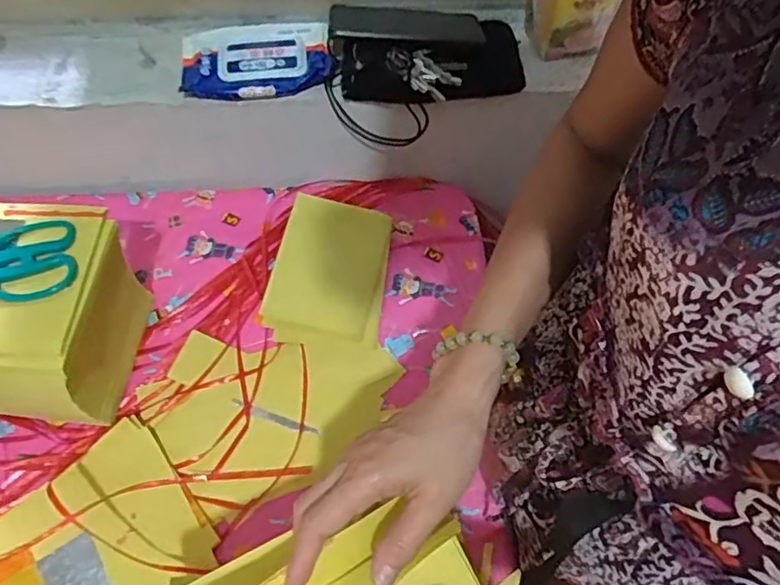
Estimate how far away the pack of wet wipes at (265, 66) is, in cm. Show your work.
Endpoints: (182, 67), (332, 56)
Real span: about 17.4 cm
Span in the image = sqrt((332 - 182)^2 + (67 - 56)^2) = 150 px
Focal length: about 600 px
Distance = focal length * real span / span in the image = 600 * 17.4 / 150 = 69.6 cm
